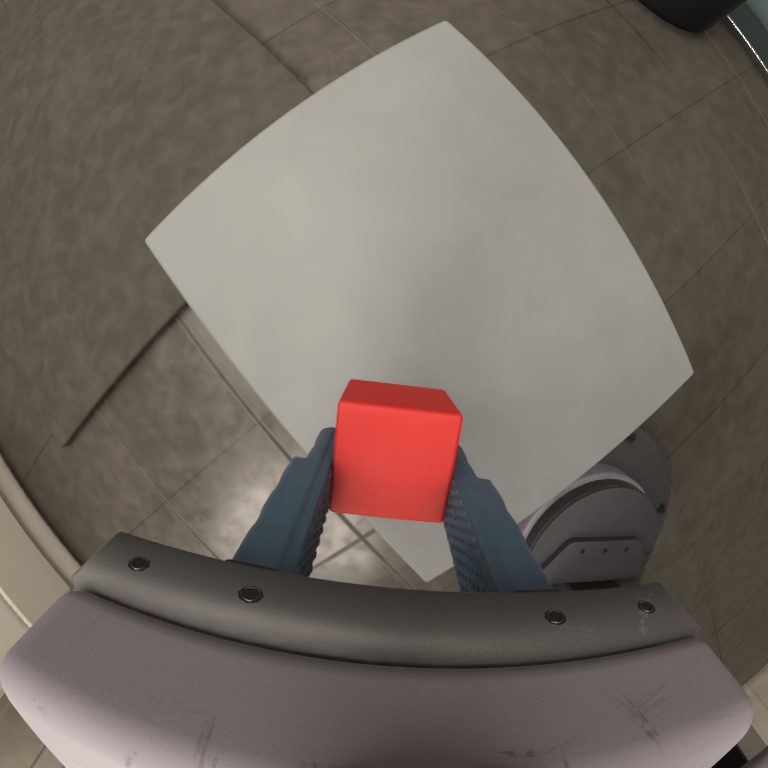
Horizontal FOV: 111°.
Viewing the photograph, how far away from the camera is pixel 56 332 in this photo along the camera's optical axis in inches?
25.30

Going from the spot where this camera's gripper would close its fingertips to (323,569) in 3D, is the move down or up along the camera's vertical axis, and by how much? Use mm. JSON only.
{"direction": "down", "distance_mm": 347}

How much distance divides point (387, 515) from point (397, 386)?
64 millimetres

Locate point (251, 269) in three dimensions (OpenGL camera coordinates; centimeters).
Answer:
(-8.7, 7.5, -24.4)

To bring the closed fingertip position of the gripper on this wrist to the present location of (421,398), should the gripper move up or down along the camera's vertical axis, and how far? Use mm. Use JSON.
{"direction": "up", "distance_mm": 31}

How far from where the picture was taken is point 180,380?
26.96 inches

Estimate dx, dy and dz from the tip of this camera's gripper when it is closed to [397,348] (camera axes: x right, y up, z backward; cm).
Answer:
(0.6, 6.1, -4.9)

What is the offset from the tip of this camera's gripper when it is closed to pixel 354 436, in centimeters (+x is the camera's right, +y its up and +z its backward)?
(-1.4, 1.7, 4.9)

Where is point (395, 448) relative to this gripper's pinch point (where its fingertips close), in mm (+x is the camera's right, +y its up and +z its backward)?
(2, 12, 48)

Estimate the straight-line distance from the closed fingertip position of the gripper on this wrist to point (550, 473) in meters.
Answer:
0.139

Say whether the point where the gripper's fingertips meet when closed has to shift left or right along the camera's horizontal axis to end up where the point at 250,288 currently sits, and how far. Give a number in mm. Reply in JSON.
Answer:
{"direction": "left", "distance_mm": 90}

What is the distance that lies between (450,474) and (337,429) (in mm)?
50

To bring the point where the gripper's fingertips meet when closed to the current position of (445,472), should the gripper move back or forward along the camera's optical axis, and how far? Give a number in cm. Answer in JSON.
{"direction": "back", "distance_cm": 4.6}

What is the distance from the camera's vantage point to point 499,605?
6.8cm

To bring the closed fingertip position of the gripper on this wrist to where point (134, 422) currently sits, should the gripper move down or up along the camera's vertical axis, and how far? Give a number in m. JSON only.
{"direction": "down", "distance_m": 0.041}

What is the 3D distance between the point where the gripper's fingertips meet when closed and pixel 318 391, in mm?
78

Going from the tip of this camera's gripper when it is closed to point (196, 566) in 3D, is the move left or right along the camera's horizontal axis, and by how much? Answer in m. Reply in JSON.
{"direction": "left", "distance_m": 0.040}

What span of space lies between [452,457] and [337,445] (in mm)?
47

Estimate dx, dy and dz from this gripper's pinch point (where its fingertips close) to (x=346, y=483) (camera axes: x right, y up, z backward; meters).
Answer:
(-0.018, -0.003, 0.045)

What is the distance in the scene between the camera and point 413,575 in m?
0.762
